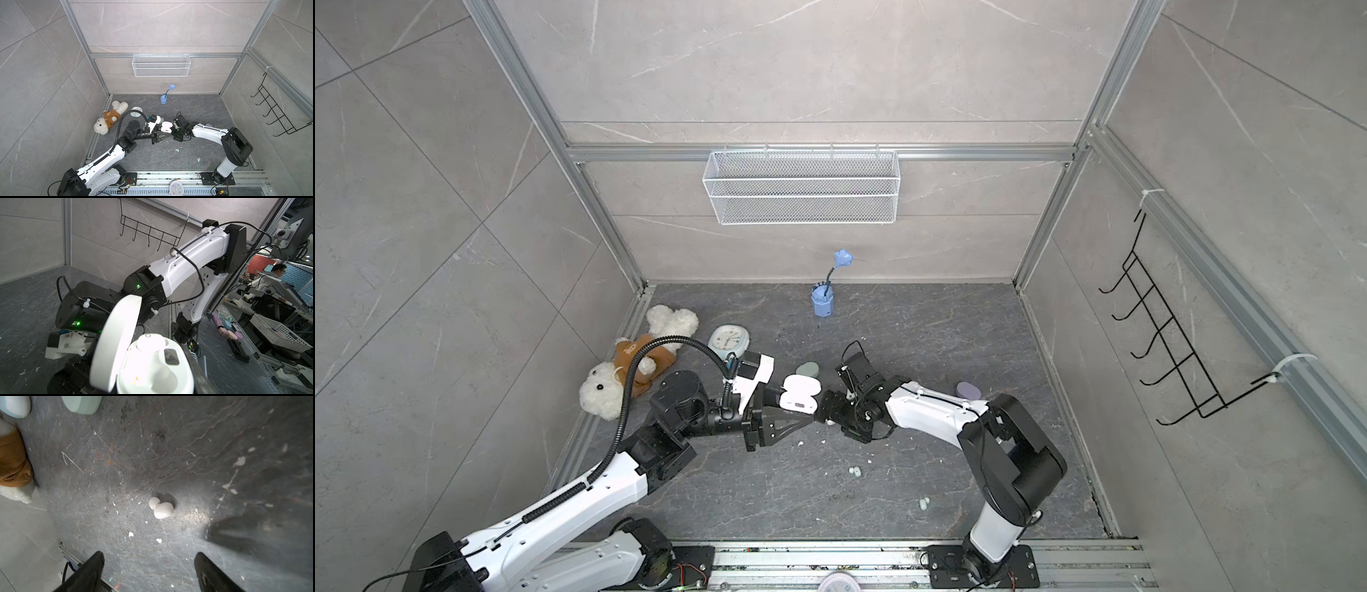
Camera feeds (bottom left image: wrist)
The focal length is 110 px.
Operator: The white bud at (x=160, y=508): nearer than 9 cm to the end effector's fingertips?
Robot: Yes.
